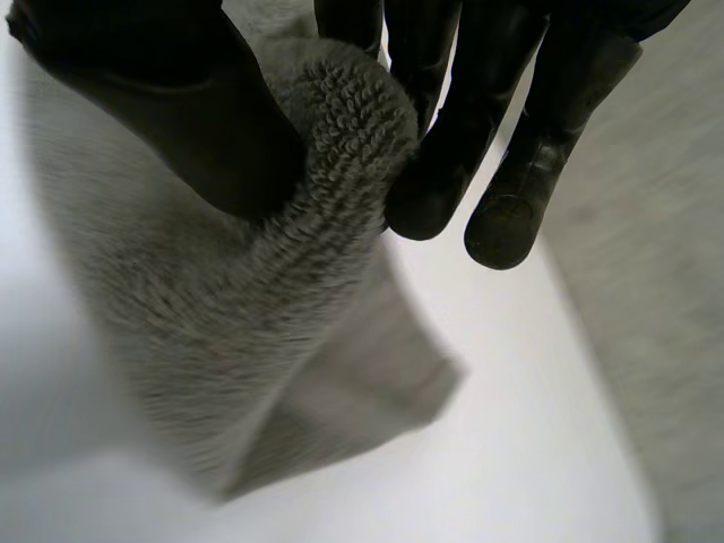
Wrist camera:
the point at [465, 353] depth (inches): 16.1
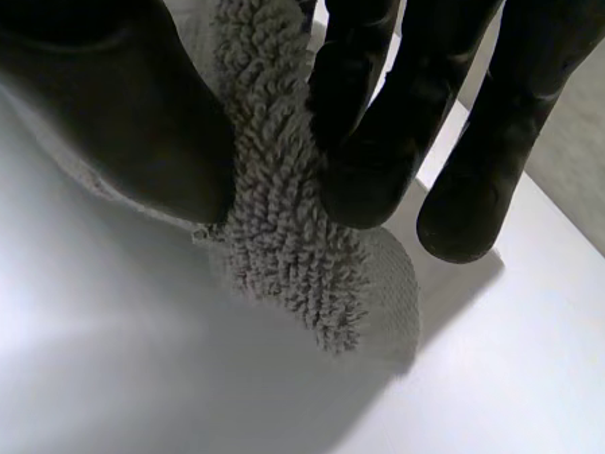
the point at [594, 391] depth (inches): 15.0
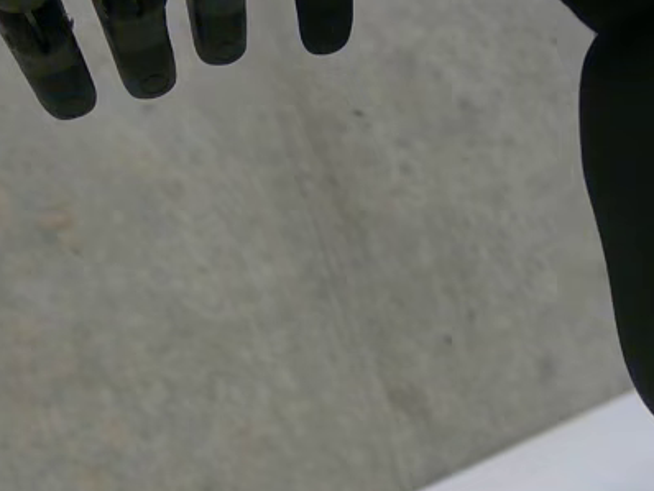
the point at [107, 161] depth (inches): 25.3
